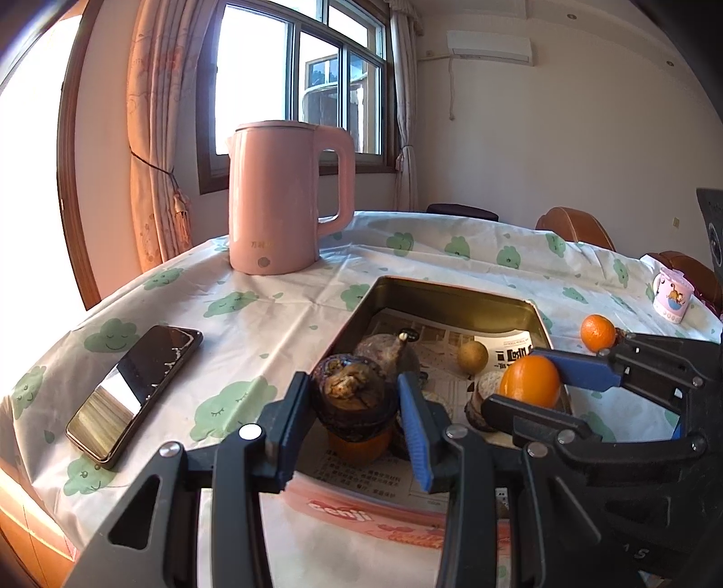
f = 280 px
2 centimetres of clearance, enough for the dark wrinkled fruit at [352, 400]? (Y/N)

N

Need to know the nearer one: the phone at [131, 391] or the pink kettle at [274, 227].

The phone is closer.

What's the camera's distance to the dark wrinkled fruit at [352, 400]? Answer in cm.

It's 10.6 centimetres away.

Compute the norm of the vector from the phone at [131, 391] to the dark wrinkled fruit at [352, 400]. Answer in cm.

Looks like 18.8 centimetres.

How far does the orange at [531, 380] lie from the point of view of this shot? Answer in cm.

10.9 centimetres or so.

